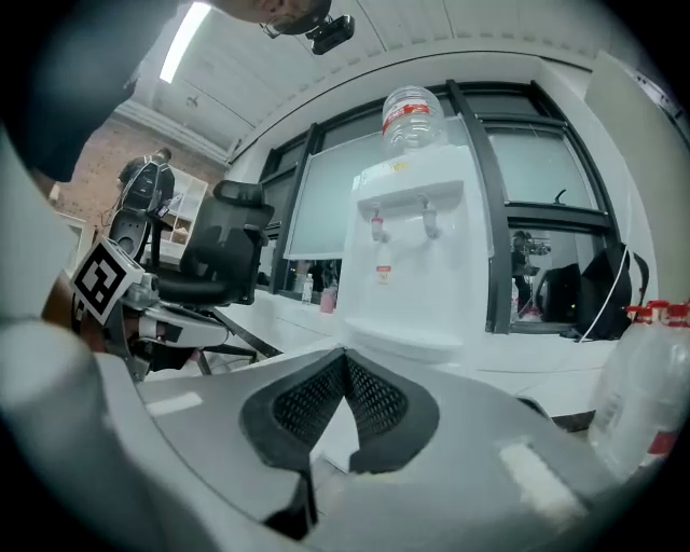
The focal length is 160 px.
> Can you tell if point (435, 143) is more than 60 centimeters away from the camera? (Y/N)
N
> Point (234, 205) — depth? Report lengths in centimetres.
92.1 centimeters.
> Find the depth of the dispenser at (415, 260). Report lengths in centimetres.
Roughly 30.7 centimeters.
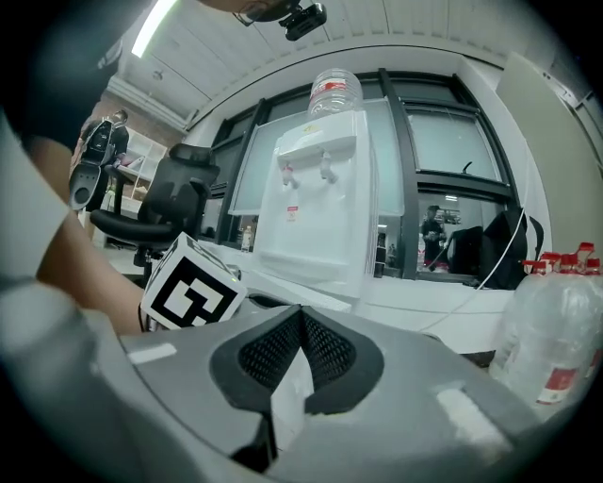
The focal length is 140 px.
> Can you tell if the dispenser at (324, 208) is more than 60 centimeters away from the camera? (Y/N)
N
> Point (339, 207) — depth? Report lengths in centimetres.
30.0 centimeters.
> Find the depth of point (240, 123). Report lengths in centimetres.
Roughly 185.1 centimeters.
